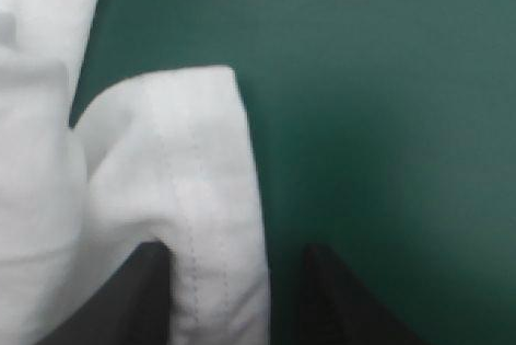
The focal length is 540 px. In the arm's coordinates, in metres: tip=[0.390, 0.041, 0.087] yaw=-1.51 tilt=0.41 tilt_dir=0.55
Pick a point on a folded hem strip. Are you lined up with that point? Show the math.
Folded hem strip: at (208, 185)
Where the gripper would land: (233, 281)
Offset right in the picture ≈ -0.005 m
Offset up in the picture ≈ 0.022 m
Picture right, in the arm's axes = (cos(yaw), sin(yaw)) = (cos(-1.51), sin(-1.51)) = (0.061, -0.998)
Picture up, in the arm's axes = (-sin(yaw), cos(yaw)) = (0.998, 0.061)
Move = offset right × picture right + offset up × picture up = -0.005 × (0.061, -0.998) + 0.022 × (0.998, 0.061) = (0.022, 0.006) m
Goal = tip + move = (0.390, 0.041) + (0.022, 0.006) = (0.412, 0.047) m
Length of the move = √(0.022² + 0.006²) = 0.023 m
Lined up (within 0.02 m)? 0.023 ≥ 0.02, so no
